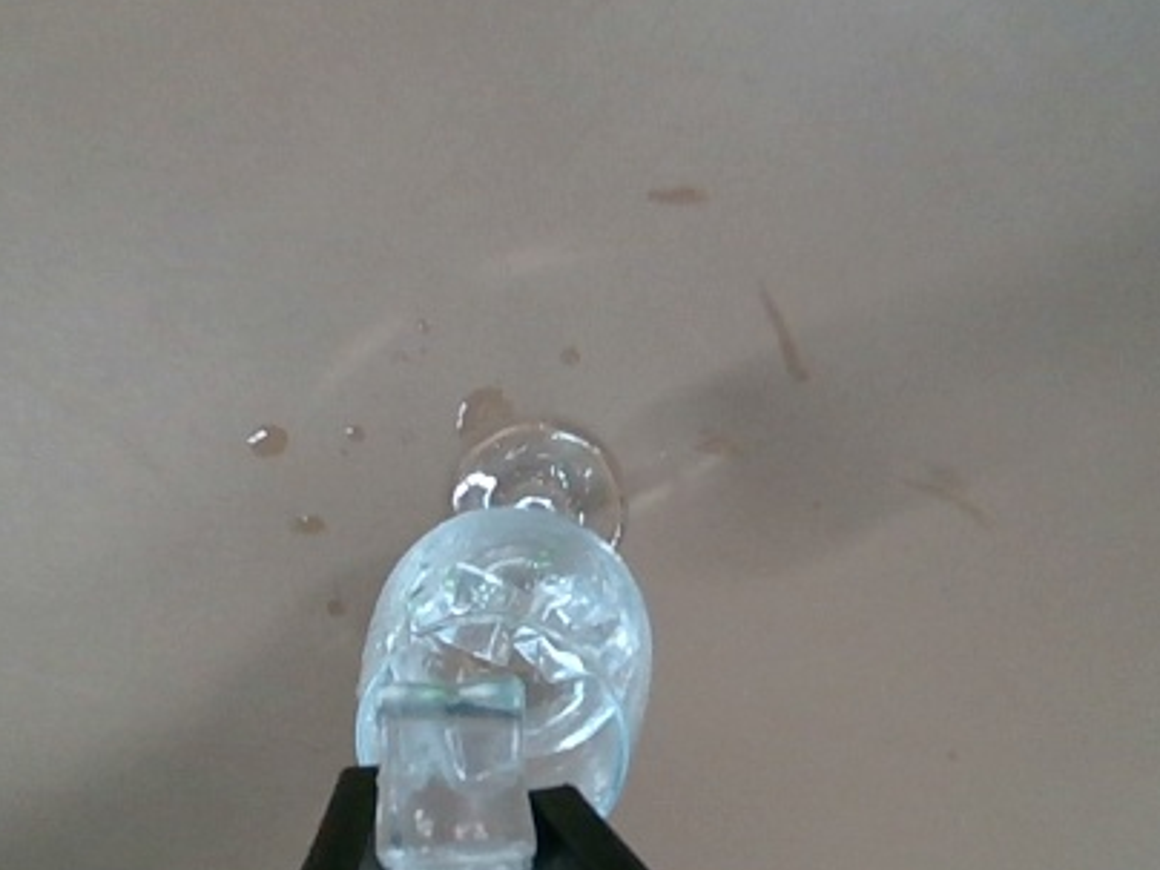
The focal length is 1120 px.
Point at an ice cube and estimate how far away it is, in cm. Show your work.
Location: (452, 791)
Edge pixels: (376, 790), (525, 781)
Size in the image = sqrt((525 - 376)^2 + (790 - 781)^2) = 149 px
Actual size ≈ 2.0 cm
Depth = focal length * actual size / size in the image = 1120 * 2.0 / 149 = 15.0 cm
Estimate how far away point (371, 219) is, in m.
0.433
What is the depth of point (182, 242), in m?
0.439
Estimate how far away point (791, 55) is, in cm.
40.9
